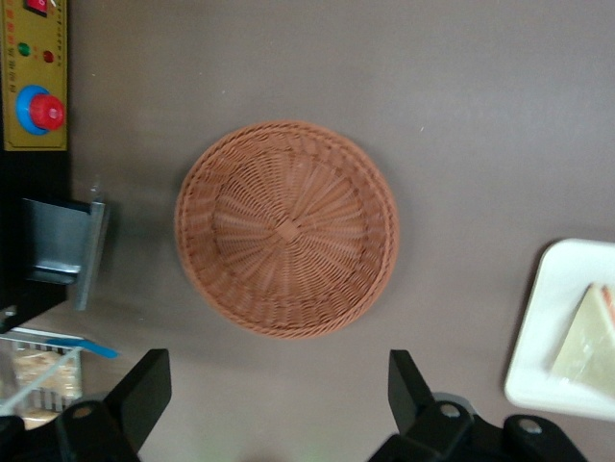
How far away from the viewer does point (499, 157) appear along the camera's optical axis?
1.599 feet

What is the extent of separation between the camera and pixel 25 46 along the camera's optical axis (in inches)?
16.71

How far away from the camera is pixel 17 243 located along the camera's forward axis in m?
0.466

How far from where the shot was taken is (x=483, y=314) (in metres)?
0.546

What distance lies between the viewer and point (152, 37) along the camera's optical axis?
49.0cm

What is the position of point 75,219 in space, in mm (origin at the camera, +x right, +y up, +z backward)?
(-309, 21, -487)

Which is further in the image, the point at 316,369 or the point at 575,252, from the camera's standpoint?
the point at 316,369

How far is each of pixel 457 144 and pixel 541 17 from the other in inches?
6.64

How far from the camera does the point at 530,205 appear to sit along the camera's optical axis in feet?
1.638

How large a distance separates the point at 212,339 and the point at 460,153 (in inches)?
18.28

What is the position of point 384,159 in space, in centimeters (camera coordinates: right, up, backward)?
(10.1, 10.3, -50.2)

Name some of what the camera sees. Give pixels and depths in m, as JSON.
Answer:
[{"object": "basket", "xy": [287, 227], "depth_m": 0.526}, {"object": "sandwich", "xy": [586, 343], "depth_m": 0.535}, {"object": "tray", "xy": [543, 318], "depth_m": 0.532}]

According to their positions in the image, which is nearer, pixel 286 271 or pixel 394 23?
pixel 394 23

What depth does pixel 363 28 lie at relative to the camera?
46.4 centimetres

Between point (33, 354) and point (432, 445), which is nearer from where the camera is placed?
point (432, 445)

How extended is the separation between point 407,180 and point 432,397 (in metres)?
0.420

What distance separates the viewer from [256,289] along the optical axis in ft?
1.816

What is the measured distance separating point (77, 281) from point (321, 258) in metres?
0.334
